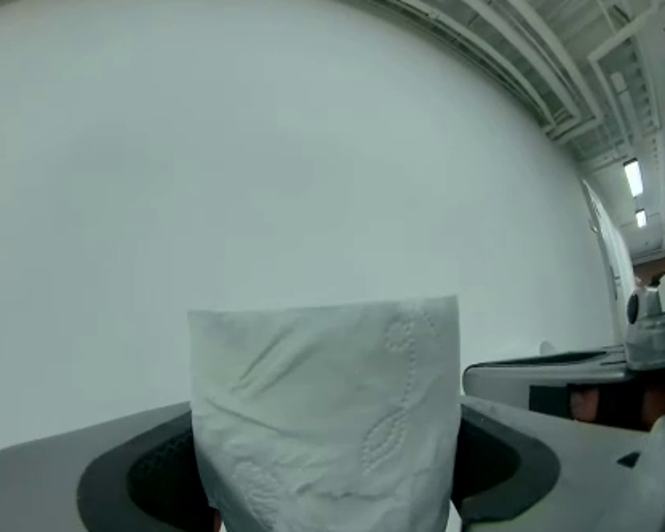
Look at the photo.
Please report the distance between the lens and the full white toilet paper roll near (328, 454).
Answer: about 2.5 inches
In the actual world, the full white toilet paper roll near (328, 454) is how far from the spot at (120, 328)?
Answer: about 14.8 inches
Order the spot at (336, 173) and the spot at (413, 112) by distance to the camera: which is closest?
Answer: the spot at (336, 173)
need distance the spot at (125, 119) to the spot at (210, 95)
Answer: about 7.3 inches
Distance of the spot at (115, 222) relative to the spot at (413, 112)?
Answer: about 33.6 inches
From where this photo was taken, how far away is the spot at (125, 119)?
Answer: about 14.0 inches
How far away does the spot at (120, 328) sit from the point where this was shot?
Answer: about 10.9 inches
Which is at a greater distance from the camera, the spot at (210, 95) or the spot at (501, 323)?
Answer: the spot at (501, 323)
